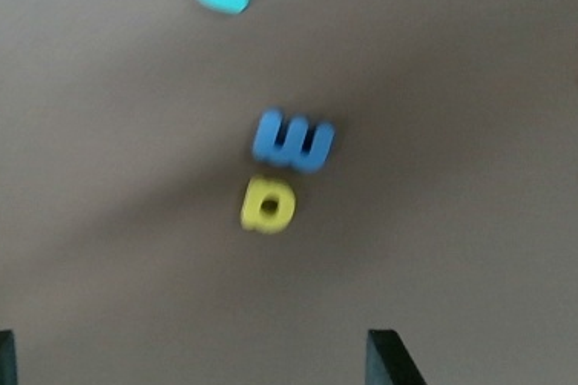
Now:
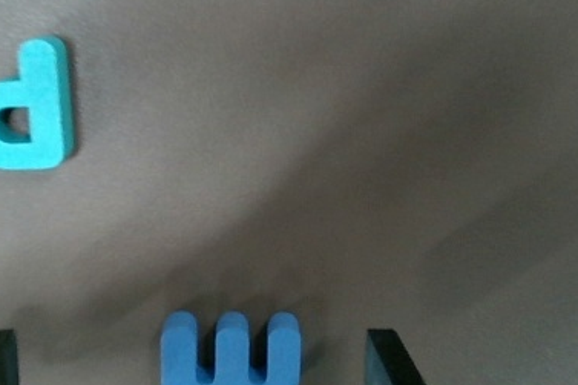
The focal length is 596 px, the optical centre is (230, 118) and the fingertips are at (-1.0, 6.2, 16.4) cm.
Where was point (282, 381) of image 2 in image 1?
[316, 160]
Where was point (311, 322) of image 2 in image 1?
[339, 133]
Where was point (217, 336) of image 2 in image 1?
[289, 126]
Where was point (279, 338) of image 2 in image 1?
[323, 133]
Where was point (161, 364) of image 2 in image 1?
[257, 134]
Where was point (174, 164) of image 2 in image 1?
[295, 29]
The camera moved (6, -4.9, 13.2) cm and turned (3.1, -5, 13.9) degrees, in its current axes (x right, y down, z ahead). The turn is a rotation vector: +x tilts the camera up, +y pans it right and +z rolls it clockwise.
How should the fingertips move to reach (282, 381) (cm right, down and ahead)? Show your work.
Same point in image 1: (316, 160)
Lens distortion: small
Without the rotation = (316, 160) rotated by (-3.1, 5, -13.9) degrees = (382, 164)
Parallax in y = 164 - 381 = -217 px
Pixels from centre = 164 - 118 = 46 px
Depth = (focal length * move down - pixels from centre * move ahead) / parallax = (596 * (-4.9) - 46 * 13.2) / (-217) = (-2920.4 - 607.2) / (-217) = -3527.6 / (-217) = 16.3 cm
Right of the camera = (x - centre x) * depth / focal length = (282 - 230) * 16.3 / 596 = 1.4 cm
Down from the camera = (y - centre y) * depth / focal length = (381 - 118) * 16.3 / 596 = 7.2 cm
From the fingertips = (right, down, depth) - fingertips = (1.4, 7.2, 16.3) - (-1.0, 6.2, 16.4) = (2.4, 1.0, -0.1) cm
Would the fingertips close on that exact spot? maybe
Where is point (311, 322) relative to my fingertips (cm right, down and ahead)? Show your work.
Same point in image 1: (339, 133)
Lens distortion: small
Without the rotation = (339, 133) rotated by (-3.1, 5, -13.9) degrees = (398, 132)
Parallax in y = 132 - 322 = -190 px
Pixels from centre = 132 - 118 = 14 px
Depth = (focal length * move down - pixels from centre * move ahead) / parallax = (596 * (-4.9) - 14 * 13.2) / (-190) = (-2920.4 - 184.8) / (-190) = -3105.2 / (-190) = 16.3 cm
Right of the camera = (x - centre x) * depth / focal length = (311 - 230) * 16.3 / 596 = 2.2 cm
Down from the camera = (y - centre y) * depth / focal length = (322 - 118) * 16.3 / 596 = 5.6 cm
From the fingertips = (right, down, depth) - fingertips = (2.2, 5.6, 16.3) - (-1.0, 6.2, 16.4) = (3.2, -0.6, -0.1) cm
Would the fingertips close on that exact spot? maybe
